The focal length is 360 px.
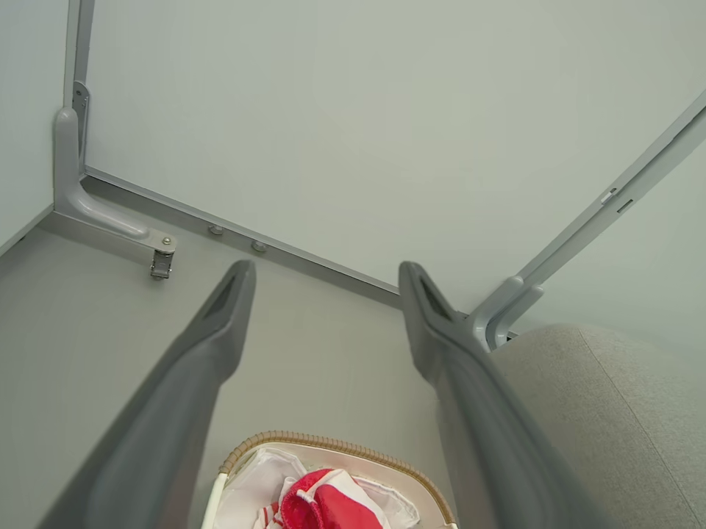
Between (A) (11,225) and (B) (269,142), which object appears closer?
(A) (11,225)

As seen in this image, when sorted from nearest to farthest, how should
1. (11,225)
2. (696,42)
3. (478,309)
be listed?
(11,225), (696,42), (478,309)

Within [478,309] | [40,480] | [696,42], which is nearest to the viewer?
[40,480]

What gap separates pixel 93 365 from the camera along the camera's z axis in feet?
1.51

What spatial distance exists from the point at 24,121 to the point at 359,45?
0.45 metres

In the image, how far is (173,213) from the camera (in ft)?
2.33

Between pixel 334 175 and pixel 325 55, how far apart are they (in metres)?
0.20

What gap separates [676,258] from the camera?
82.5 cm

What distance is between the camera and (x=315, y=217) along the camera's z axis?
28.23 inches

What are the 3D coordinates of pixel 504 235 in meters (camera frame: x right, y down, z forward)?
(0.308, -0.061, 0.769)

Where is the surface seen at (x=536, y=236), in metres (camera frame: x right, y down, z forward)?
(0.376, -0.058, 0.776)

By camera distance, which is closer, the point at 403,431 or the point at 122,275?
the point at 122,275

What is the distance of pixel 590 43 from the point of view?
53.9cm

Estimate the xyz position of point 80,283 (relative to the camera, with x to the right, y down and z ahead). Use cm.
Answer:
(-43.0, 3.0, 52.2)

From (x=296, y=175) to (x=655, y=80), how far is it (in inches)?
23.54

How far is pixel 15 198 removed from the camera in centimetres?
41.0

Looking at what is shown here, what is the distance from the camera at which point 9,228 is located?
1.381 feet

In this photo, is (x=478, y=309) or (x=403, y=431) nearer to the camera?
(x=403, y=431)

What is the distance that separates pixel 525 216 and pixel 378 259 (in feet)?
0.99

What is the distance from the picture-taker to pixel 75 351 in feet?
1.50

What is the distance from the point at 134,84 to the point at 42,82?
17.2 cm

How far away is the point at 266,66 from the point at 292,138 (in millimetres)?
120

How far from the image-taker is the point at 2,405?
374 mm
